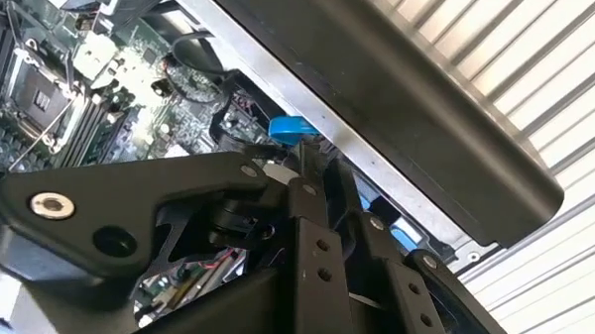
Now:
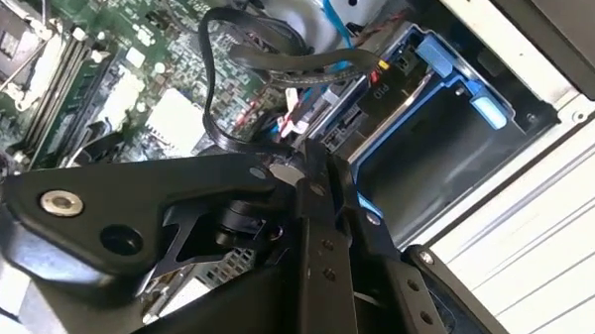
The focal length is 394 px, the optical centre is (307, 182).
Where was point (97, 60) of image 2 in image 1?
[112, 121]
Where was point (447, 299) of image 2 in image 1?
on the gripper
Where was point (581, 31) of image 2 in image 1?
[466, 195]
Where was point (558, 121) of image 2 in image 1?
[456, 258]
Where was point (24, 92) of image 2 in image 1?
[55, 139]
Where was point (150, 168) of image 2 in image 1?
on the gripper
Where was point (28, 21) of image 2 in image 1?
[56, 83]
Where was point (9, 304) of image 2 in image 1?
on the gripper
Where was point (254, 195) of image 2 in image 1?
on the gripper
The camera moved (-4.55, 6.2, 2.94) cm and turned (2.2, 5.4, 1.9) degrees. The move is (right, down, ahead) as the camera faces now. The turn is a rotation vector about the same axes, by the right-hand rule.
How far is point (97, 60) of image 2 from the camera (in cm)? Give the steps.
In image 1: (112, 121)
Lens distortion: small
With the camera's turn undone = (112, 121) rotated by (-2.2, -5.4, -1.9) degrees = (63, 141)
Disparity in y = 141 - 60 = 81 px
Pixels from centre = 141 - 182 = -41 px
Depth = (focal length * move down - pixels from centre * move ahead) / disparity = (394 * 6.2 - (-41) * 2.94) / 81 = (2442.8 - (-120.54)) / 81 = 2563.34 / 81 = 31.6 cm
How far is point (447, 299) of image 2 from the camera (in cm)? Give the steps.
In image 1: it moves with the camera, so can't triangulate
Depth by eye ~ 10.5 cm
